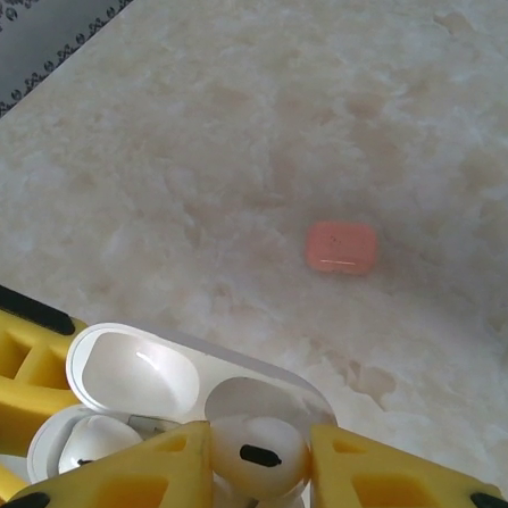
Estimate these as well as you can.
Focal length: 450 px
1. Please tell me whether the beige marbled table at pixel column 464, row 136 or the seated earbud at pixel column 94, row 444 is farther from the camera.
I'd go with the beige marbled table.
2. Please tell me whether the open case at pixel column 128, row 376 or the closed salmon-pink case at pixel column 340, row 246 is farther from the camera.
I'd go with the closed salmon-pink case.
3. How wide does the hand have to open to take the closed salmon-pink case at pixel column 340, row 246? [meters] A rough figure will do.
Looks like 0.06m.
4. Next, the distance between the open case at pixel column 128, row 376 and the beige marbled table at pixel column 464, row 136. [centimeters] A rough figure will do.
Estimated: 42cm.
